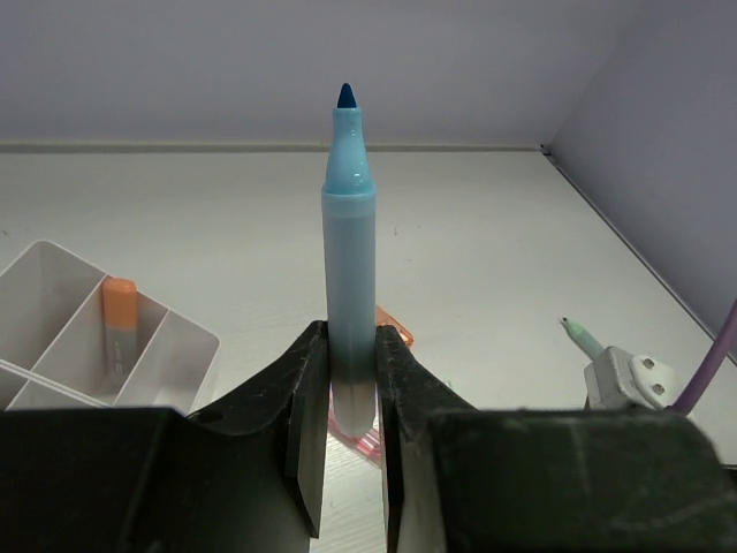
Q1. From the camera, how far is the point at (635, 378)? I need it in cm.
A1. 23.3

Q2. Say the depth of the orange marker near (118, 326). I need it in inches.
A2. 14.1

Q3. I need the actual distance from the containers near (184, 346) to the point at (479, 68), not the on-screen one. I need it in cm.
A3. 68.2

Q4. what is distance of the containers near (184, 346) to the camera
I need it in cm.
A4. 39.9

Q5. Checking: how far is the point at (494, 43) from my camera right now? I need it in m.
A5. 0.758

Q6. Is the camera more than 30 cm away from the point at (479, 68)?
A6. yes

